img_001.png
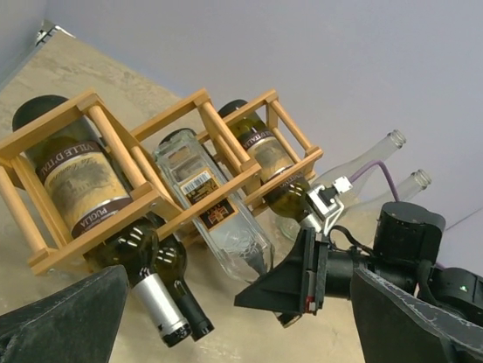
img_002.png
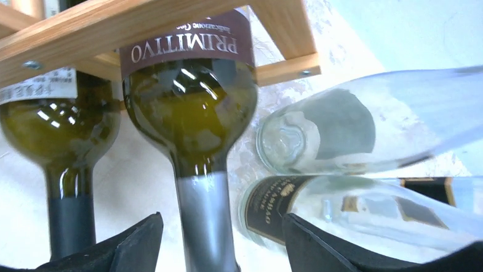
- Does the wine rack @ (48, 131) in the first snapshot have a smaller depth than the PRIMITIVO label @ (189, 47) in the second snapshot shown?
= nope
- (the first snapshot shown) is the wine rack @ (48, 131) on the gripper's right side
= nope
